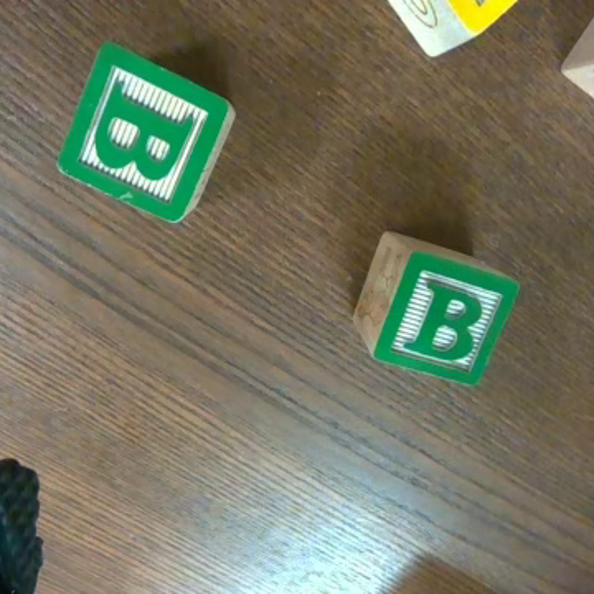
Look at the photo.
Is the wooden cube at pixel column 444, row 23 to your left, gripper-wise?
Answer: nope
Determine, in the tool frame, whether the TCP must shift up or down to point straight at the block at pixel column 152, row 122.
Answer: up
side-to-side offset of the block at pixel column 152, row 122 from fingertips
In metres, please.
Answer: left by 0.032 m
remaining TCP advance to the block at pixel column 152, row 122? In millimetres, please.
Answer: 52 mm
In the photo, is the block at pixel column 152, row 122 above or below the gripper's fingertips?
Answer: above
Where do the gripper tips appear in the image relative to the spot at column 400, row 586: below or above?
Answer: above
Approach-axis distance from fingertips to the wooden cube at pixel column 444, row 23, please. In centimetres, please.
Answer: 7.1 cm
